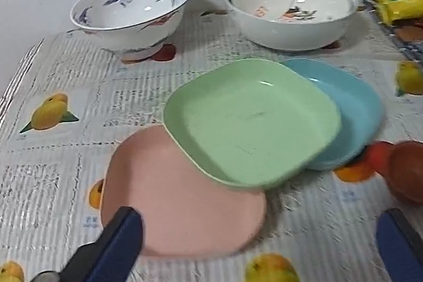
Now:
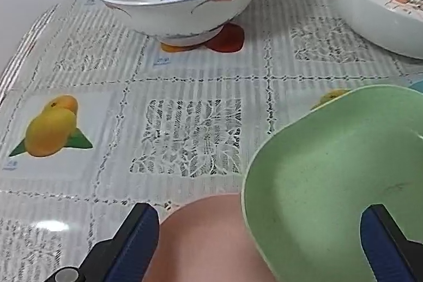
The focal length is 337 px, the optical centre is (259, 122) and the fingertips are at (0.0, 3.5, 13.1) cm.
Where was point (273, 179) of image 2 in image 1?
[181, 114]
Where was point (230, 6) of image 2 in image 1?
[163, 29]
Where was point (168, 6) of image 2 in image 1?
[123, 30]
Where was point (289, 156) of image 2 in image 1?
[192, 100]
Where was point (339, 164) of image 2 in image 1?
[221, 104]
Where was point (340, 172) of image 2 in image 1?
[222, 108]
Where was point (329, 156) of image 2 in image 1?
[214, 99]
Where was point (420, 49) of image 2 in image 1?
[293, 43]
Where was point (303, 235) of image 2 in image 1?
[203, 141]
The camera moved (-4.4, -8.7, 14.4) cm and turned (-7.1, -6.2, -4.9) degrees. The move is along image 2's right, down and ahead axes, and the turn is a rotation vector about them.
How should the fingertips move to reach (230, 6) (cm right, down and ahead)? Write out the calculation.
Same point in image 1: (163, 29)
Lens distortion: too large to triangulate
Estimated depth ≈ 26.1 cm
Right of the camera ≈ -2.3 cm
Down from the camera ≈ -9.4 cm
From the fingertips = (right, down, depth) - fingertips = (-2.3, -9.4, 26.1) - (0.0, 3.5, 13.1) = (-2.3, -12.9, 13.0) cm
Between the fingers? no
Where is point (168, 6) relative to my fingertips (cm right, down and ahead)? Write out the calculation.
Same point in image 1: (123, 30)
Lens distortion: too large to triangulate
Estimated depth ≈ 22.7 cm
Right of the camera ≈ -6.6 cm
Down from the camera ≈ -8.4 cm
From the fingertips = (right, down, depth) - fingertips = (-6.6, -8.4, 22.7) - (0.0, 3.5, 13.1) = (-6.6, -11.9, 9.6) cm
Between the fingers? no
